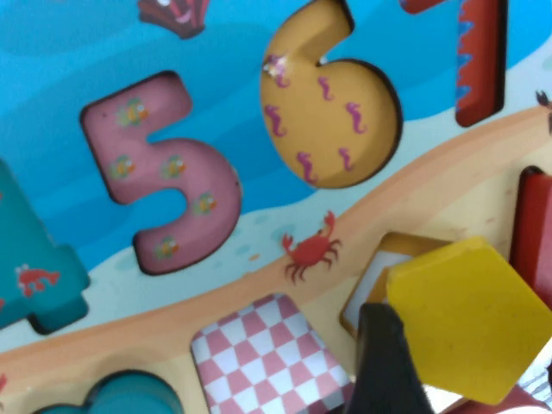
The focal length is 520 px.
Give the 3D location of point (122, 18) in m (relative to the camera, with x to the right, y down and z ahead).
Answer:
(-0.033, -0.040, 0.111)

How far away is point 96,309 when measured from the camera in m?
0.119

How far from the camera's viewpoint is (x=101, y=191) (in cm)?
11.6

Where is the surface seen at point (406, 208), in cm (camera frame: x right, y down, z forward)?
(3.1, -0.1, 12.8)

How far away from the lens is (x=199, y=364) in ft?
0.415

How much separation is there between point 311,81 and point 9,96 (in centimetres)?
6.4

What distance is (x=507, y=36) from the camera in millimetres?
124

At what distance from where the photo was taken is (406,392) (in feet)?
0.260

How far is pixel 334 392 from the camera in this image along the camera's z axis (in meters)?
0.132

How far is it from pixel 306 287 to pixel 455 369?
0.039m

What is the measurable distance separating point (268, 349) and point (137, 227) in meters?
0.044

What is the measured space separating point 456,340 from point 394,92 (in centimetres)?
5.9

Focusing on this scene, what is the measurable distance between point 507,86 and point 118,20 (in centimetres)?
9.0

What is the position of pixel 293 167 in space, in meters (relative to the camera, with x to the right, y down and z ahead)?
(0.004, -0.010, 0.122)

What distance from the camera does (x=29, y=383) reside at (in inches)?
4.64

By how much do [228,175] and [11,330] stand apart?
2.30 inches

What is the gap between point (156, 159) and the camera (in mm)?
118

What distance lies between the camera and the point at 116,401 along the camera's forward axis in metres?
0.117
